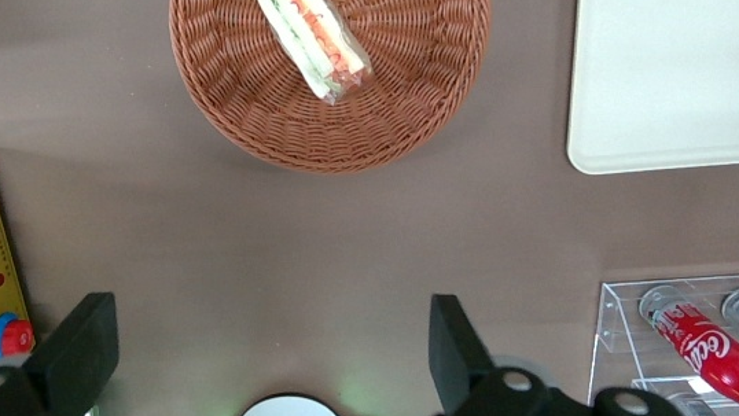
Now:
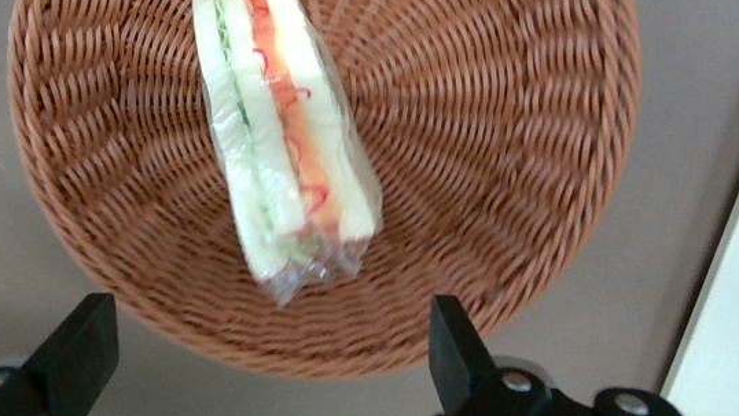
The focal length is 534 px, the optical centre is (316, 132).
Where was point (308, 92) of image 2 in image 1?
[321, 15]
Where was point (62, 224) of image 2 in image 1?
[214, 117]
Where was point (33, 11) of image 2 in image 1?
[180, 12]
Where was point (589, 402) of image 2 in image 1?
[527, 161]
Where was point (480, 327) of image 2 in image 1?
[440, 119]
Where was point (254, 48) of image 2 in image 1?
[291, 2]
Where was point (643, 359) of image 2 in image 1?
[552, 128]
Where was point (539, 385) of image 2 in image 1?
on the gripper
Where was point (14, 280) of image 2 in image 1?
[186, 168]
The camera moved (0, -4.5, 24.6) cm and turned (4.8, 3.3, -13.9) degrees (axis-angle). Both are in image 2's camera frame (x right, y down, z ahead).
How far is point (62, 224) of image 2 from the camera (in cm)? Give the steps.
In image 1: (214, 117)
Lens distortion: small
With the camera's turn undone = (214, 117) rotated by (-4.8, -3.3, 13.9) degrees = (183, 133)
Parallax in x = 183 − 62 = 121 px
Pixels from centre = 183 − 316 = -133 px
Depth = (focal length × move right − pixels from centre × move ahead) / parallax = (534 × 0 − (-133) × 24.6) / 121 = (0 − (-3271.8)) / 121 = 3271.8 / 121 = 27.0 cm
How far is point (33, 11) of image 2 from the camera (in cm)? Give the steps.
In image 1: (180, 12)
Lens distortion: small
With the camera's turn undone = (180, 12) rotated by (-4.8, -3.3, 13.9) degrees = (177, 24)
Parallax in x = 177 − 33 = 144 px
Pixels from centre = 177 − 316 = -139 px
Depth = (focal length × move right − pixels from centre × move ahead) / parallax = (534 × 0 − (-139) × 24.6) / 144 = (0 − (-3419.4)) / 144 = 3419.4 / 144 = 23.7 cm
